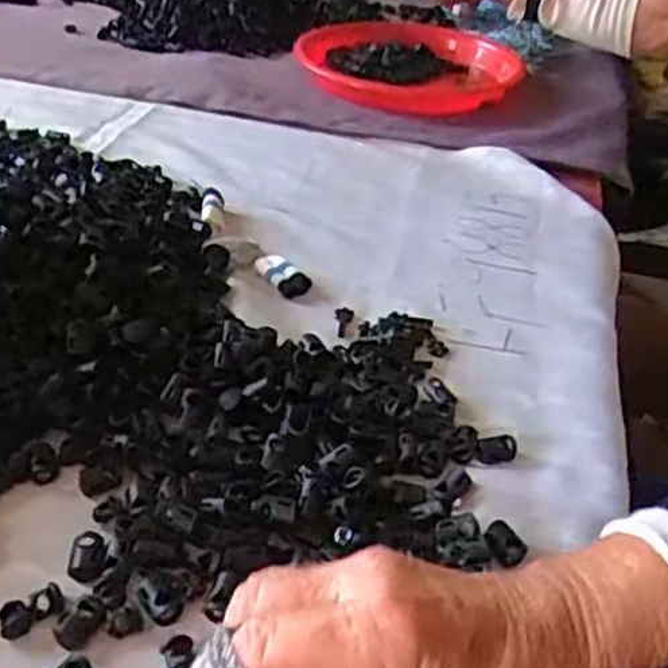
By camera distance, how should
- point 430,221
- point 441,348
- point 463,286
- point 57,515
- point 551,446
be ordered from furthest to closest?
point 430,221 > point 463,286 > point 441,348 > point 551,446 > point 57,515

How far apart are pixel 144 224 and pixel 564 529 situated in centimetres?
32.3

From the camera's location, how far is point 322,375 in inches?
17.37

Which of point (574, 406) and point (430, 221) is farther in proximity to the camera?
point (430, 221)

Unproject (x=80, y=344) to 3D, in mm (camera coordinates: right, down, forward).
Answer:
(-134, 5, 428)

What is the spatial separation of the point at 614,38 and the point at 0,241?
598 millimetres

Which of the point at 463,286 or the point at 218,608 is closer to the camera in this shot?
the point at 218,608

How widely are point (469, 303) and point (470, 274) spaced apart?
0.122 feet

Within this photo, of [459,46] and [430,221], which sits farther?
[459,46]

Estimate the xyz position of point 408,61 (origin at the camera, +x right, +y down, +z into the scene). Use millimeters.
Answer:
(78, -285, 831)

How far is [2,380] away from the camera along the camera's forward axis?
0.41 m

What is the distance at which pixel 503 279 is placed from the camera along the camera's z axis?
55.4 centimetres

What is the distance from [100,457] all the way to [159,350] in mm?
65

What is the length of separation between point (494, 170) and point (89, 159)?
1.075ft

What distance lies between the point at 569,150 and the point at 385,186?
0.538ft

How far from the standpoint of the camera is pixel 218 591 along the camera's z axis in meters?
0.35

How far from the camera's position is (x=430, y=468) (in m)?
0.40

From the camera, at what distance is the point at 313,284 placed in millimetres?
537

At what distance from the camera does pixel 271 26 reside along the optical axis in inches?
35.92

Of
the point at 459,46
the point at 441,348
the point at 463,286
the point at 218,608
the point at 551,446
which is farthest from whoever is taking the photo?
the point at 459,46

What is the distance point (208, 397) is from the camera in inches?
16.74

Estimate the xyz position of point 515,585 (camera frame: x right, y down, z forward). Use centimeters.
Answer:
(6.4, 8.8, 28.4)

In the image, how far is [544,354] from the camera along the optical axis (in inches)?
19.29
